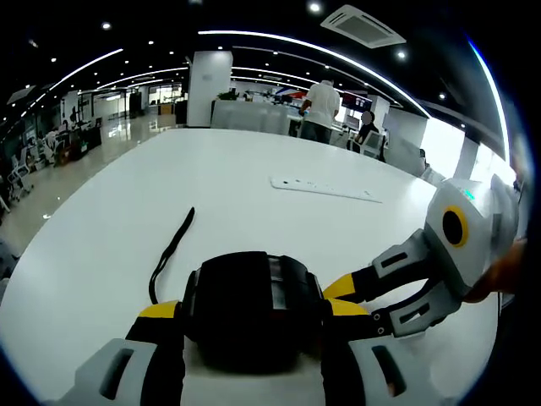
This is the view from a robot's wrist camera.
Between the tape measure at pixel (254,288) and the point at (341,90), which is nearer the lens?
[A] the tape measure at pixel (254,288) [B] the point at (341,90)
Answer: A
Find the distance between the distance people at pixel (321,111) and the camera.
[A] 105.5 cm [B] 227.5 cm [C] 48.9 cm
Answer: B
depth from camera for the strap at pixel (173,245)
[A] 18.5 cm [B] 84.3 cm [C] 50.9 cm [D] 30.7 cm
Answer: A
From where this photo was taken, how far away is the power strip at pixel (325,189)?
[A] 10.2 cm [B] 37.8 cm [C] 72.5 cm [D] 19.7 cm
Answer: B
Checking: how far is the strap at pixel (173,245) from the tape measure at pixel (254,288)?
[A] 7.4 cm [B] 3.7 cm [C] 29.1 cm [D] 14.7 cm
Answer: D
